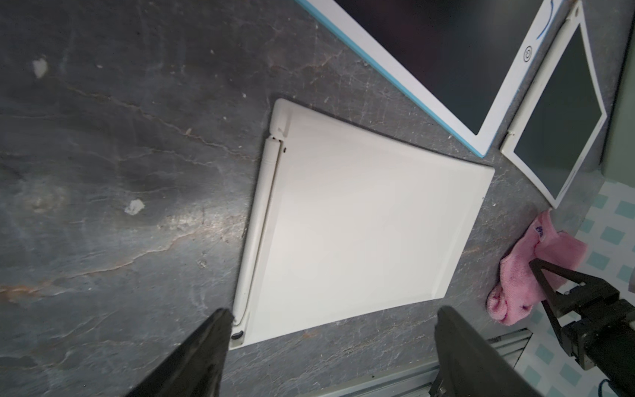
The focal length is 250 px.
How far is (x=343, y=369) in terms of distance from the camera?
0.851ft

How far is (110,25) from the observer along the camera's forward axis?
10.1 cm

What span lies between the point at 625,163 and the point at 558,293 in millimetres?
274

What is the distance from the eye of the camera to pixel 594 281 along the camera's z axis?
317 millimetres

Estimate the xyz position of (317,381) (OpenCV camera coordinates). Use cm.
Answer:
(0.1, 16.1, 24.7)

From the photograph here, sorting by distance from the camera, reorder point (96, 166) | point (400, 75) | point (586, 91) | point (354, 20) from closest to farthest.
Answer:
point (96, 166)
point (354, 20)
point (400, 75)
point (586, 91)

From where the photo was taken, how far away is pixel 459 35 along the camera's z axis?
0.571ft

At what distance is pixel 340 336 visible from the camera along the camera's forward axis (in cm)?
23.7

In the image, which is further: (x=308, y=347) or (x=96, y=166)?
(x=308, y=347)

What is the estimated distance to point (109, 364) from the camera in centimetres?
15.0

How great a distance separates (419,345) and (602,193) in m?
0.582

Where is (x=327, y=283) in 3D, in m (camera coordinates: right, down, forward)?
(0.009, 0.063, 0.205)

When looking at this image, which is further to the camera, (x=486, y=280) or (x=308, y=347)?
(x=486, y=280)

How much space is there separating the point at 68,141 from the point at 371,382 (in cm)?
33.0

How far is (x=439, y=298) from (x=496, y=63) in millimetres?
242

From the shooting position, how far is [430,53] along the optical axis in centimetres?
16.9

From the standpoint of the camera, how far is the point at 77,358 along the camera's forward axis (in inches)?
5.57

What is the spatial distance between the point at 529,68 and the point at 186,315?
1.168 ft

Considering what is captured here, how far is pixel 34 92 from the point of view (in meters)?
0.099

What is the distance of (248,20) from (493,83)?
0.213 meters

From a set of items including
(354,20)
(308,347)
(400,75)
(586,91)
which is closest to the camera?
(354,20)

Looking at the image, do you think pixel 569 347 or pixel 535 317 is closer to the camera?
pixel 569 347

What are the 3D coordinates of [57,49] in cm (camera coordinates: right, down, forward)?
(-9.8, -5.3, 9.7)
